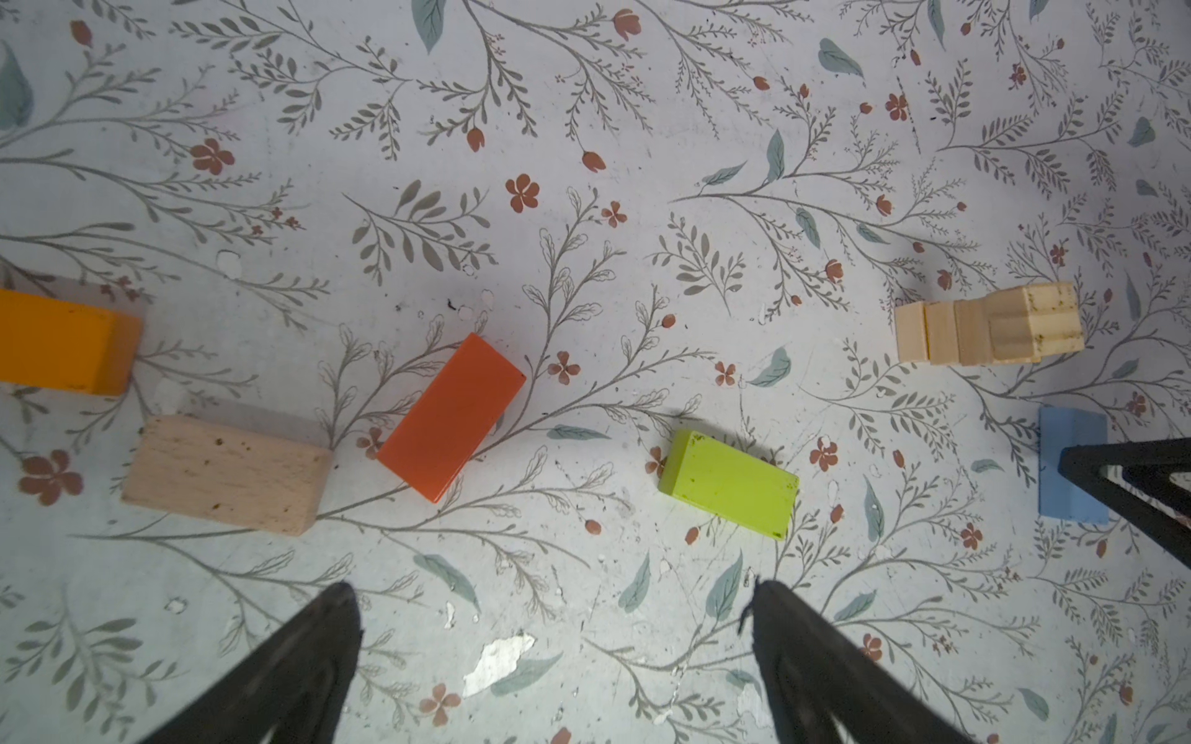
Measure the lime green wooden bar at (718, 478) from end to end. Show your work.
Real span ≈ 6.4 cm
Opposite edges: (667, 457), (793, 509)
Apparent span = √((793 - 667)² + (509 - 457)²) = 136 px
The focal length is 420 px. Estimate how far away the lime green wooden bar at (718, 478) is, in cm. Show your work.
Distance from the camera = focal length × real span / apparent span = 420 × 6.4 / 136 = 19.8 cm
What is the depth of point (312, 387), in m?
0.173
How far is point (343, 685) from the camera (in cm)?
9.3
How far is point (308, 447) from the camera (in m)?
0.161
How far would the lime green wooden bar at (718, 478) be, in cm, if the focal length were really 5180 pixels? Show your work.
Distance from the camera = focal length × real span / apparent span = 5180 × 6.4 / 136 = 243.8 cm
